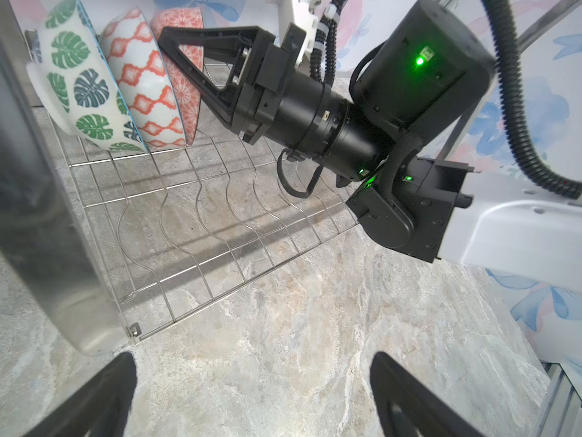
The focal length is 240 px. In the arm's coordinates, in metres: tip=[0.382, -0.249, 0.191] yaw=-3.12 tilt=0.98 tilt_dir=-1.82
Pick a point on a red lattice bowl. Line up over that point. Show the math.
Red lattice bowl: pixel (143, 87)
Spot straight below the gripper: (186, 359)
Error right in the picture ~ -0.072 m
Error up in the picture ~ 0.183 m
Picture right, in the arm's axes = (cos(yaw), sin(yaw)) = (cos(-3.12), sin(-3.12)) = (-1.000, -0.022)
Picture up, in the arm's axes = (-sin(yaw), cos(yaw)) = (0.022, -1.000)
Move = error right * picture right + error up * picture up = -0.072 * (-1.000, -0.022) + 0.183 * (0.022, -1.000) = (0.076, -0.181) m
Goal = tip + move = (0.382, -0.249) + (0.076, -0.181) = (0.458, -0.430) m
Distance to move = sqrt(0.076**2 + (-0.181)**2) = 0.196 m
Already lined up (within 0.02 m)? 0.196 >= 0.02, so no
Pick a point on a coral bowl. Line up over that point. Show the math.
Coral bowl: pixel (184, 87)
Spot straight below the gripper: (186, 359)
Error right in the picture ~ -0.042 m
Error up in the picture ~ 0.198 m
Picture right, in the arm's axes = (cos(yaw), sin(yaw)) = (cos(-3.12), sin(-3.12)) = (-1.000, -0.022)
Picture up, in the arm's axes = (-sin(yaw), cos(yaw)) = (0.022, -1.000)
Move = error right * picture right + error up * picture up = -0.042 * (-1.000, -0.022) + 0.198 * (0.022, -1.000) = (0.046, -0.197) m
Goal = tip + move = (0.382, -0.249) + (0.046, -0.197) = (0.428, -0.446) m
Distance to move = sqrt(0.046**2 + (-0.197)**2) = 0.202 m
Already lined up (within 0.02 m)? 0.202 >= 0.02, so no
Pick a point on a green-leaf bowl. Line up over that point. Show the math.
Green-leaf bowl: pixel (78, 83)
Spot straight below the gripper: (186, 359)
Error right in the picture ~ -0.112 m
Error up in the picture ~ 0.165 m
Picture right, in the arm's axes = (cos(yaw), sin(yaw)) = (cos(-3.12), sin(-3.12)) = (-1.000, -0.022)
Picture up, in the arm's axes = (-sin(yaw), cos(yaw)) = (0.022, -1.000)
Move = error right * picture right + error up * picture up = -0.112 * (-1.000, -0.022) + 0.165 * (0.022, -1.000) = (0.116, -0.163) m
Goal = tip + move = (0.382, -0.249) + (0.116, -0.163) = (0.498, -0.412) m
Distance to move = sqrt(0.116**2 + (-0.163)**2) = 0.200 m
Already lined up (within 0.02 m)? 0.200 >= 0.02, so no
